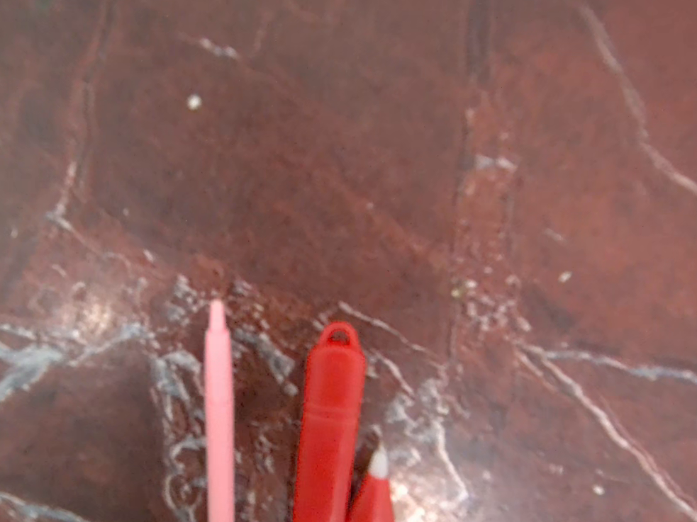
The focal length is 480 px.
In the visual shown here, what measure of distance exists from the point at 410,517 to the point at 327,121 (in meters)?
0.066

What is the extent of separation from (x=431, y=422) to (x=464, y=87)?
49 millimetres

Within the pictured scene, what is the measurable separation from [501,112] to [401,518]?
65 mm

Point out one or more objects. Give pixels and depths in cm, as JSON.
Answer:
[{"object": "slim pink plastic stylus", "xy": [218, 426], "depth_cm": 7.7}]

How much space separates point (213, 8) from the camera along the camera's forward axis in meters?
0.067

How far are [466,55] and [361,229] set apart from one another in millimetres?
25

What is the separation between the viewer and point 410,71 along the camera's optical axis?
0.074 m

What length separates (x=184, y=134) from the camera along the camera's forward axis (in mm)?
69

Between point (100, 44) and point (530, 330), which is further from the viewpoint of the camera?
point (530, 330)

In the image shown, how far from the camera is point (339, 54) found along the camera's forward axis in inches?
2.83

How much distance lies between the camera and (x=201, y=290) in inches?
2.91

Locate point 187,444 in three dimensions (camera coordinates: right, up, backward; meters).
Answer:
(-0.029, -0.031, -0.079)

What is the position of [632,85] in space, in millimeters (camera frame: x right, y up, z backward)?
(36, 21, -80)

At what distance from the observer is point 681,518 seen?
0.097 metres

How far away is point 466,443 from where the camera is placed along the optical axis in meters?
0.087

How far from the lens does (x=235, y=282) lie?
0.075m
